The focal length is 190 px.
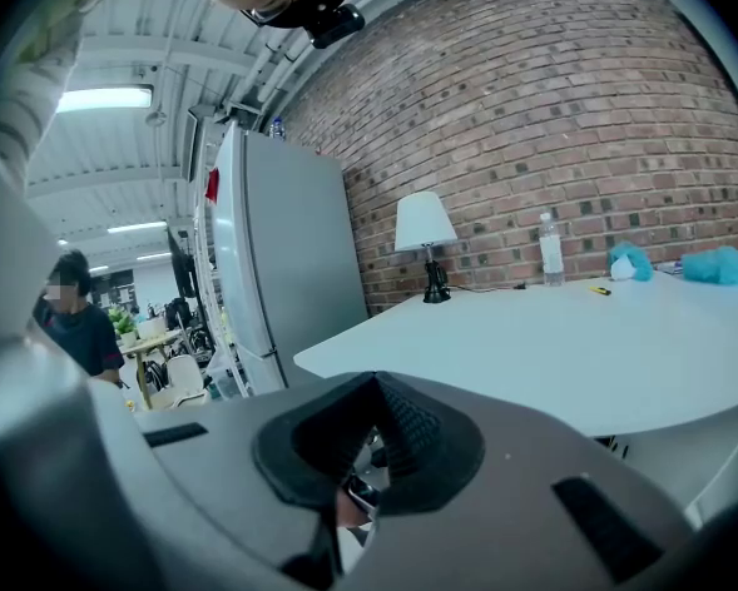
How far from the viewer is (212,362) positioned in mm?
1077

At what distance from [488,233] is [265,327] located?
816 millimetres

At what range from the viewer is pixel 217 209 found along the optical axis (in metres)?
0.63

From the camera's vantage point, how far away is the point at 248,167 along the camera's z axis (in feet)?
1.66

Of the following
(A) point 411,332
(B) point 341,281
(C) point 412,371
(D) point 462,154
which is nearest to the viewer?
(C) point 412,371

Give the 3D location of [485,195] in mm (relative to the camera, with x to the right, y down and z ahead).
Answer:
(405, -343, 538)

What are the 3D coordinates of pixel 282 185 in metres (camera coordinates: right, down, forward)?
(-0.329, -0.406, 0.612)

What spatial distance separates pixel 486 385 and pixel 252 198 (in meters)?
0.76

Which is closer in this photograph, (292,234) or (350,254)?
(292,234)

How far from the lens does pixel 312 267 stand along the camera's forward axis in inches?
28.29

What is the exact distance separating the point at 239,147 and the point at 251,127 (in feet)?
5.07

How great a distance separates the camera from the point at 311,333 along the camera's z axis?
0.70 metres

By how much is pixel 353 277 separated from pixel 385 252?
0.625ft

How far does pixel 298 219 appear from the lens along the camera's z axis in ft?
2.20

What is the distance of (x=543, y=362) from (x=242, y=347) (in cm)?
97.0

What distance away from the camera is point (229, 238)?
21.17 inches

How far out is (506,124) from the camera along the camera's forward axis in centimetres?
40.6

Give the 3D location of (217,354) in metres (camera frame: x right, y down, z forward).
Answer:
(-1.184, 0.481, 1.245)

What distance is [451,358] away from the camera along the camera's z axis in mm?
273

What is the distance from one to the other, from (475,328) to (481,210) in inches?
18.06

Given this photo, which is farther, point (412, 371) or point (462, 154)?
point (462, 154)

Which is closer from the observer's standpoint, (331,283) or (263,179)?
(263,179)

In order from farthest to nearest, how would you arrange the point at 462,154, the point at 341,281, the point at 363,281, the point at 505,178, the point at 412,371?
the point at 363,281, the point at 341,281, the point at 462,154, the point at 505,178, the point at 412,371
